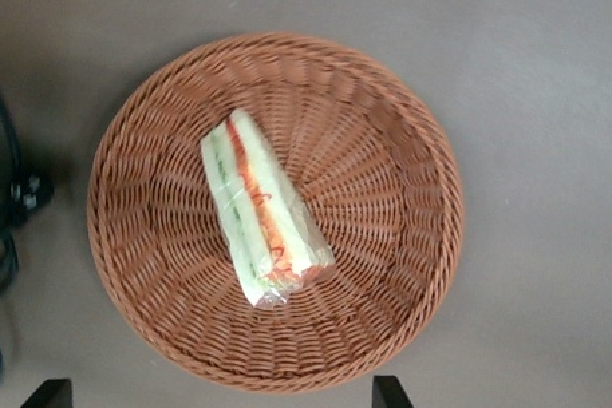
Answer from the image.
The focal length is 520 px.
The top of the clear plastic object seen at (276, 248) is 13.0 centimetres above the work surface.
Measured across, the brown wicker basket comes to 29.1 centimetres.
